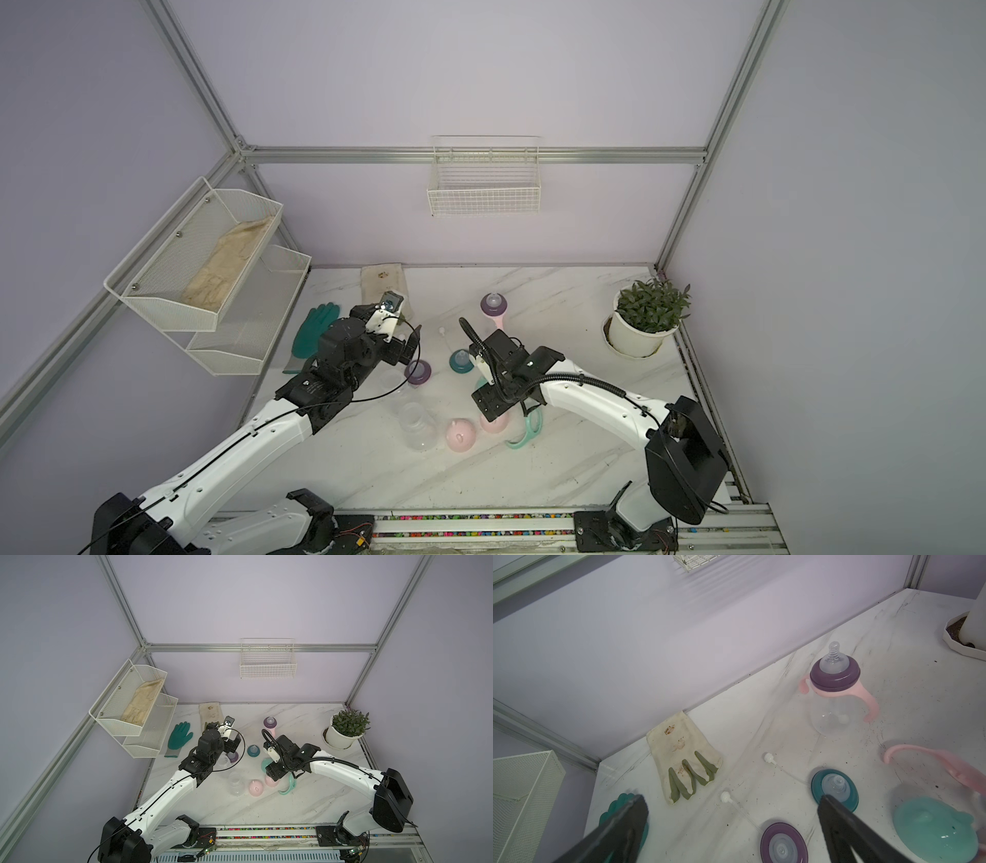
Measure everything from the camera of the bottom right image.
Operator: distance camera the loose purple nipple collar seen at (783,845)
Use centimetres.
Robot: 24.9 centimetres
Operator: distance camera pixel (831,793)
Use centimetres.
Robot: 26.8 centimetres
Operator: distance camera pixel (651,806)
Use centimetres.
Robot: 38.5 centimetres
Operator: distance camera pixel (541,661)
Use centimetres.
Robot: 37.1 centimetres
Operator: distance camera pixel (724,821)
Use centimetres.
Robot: 32.0 centimetres
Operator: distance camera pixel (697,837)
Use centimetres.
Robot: 31.8 centimetres
